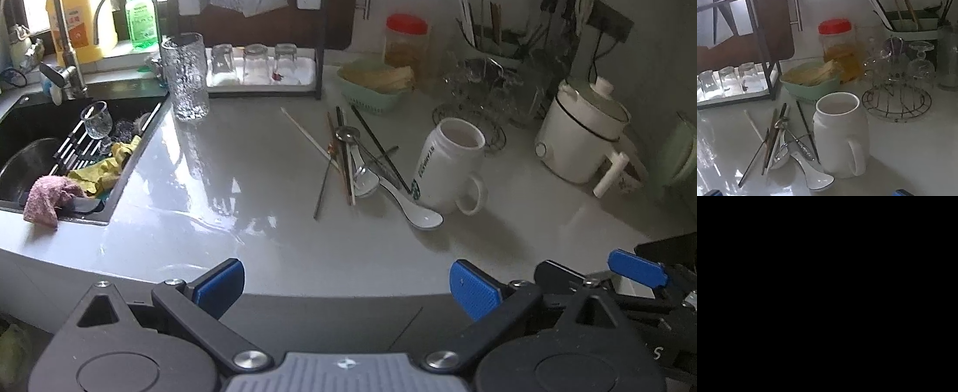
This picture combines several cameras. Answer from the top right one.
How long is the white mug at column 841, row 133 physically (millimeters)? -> 137 millimeters
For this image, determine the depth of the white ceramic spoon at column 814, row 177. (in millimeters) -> 425 millimeters
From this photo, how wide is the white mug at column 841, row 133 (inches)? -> 3.3 inches
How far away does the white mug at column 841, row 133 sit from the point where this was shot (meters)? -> 0.368 meters
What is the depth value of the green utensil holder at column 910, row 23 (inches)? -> 24.1 inches
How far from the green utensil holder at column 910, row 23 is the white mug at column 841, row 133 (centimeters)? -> 43.4 centimeters
